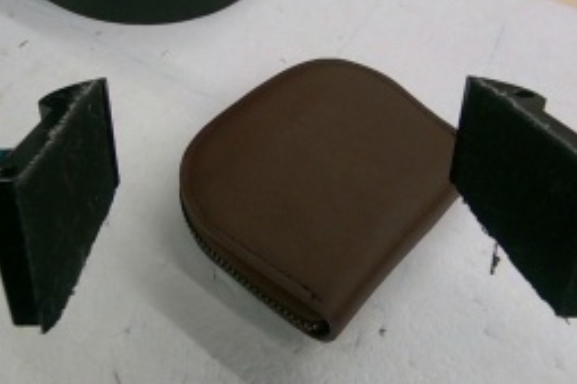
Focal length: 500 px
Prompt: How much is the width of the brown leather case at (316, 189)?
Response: Probably around 8.2 cm.

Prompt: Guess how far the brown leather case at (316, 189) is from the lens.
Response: It's roughly 17.3 cm from the lens.

